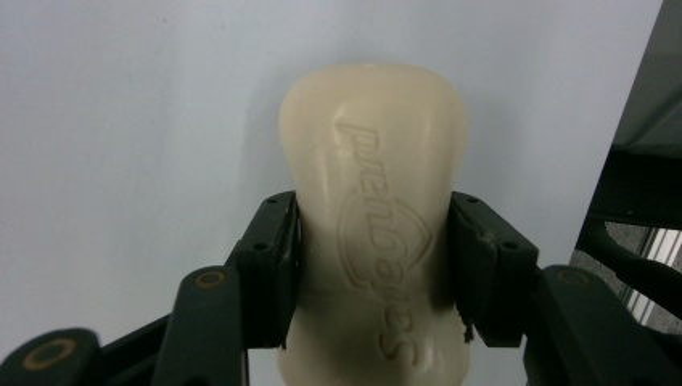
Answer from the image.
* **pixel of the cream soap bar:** (373, 217)
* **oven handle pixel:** Not visible
